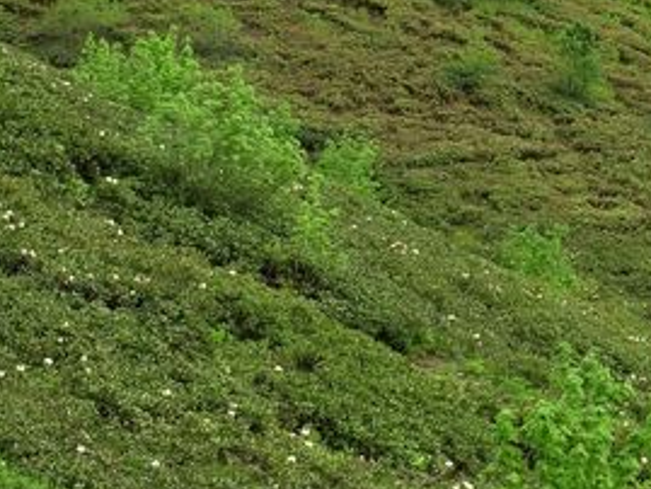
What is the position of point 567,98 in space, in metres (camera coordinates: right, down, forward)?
(7.86, -4.76, 50.55)

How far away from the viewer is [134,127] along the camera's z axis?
24.2 meters

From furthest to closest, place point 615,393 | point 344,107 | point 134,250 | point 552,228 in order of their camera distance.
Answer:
point 344,107, point 552,228, point 134,250, point 615,393

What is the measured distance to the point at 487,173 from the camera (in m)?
43.5

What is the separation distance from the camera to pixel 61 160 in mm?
21470

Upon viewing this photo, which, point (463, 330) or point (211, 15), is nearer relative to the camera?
point (463, 330)

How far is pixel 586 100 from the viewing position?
5073 centimetres

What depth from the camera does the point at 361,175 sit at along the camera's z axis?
122ft

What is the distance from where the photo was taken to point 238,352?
18098 mm

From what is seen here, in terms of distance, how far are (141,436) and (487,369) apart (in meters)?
7.48

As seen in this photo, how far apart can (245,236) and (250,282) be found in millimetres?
1577

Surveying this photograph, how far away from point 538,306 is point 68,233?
9.25 m

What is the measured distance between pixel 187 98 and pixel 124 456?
35.5 feet

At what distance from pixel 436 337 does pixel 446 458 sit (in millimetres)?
4182

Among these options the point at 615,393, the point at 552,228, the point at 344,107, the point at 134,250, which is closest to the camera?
the point at 615,393

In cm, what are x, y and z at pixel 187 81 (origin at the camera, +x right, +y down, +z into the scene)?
(-233, -277, 2677)

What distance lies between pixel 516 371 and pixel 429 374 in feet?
7.15

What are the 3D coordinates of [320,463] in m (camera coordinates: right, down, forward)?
(-0.05, 2.23, 15.96)

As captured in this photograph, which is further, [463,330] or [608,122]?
[608,122]

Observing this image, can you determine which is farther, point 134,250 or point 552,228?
point 552,228

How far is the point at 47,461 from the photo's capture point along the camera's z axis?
1405 centimetres

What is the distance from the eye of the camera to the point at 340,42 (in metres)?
49.7

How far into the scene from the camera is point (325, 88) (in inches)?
1819
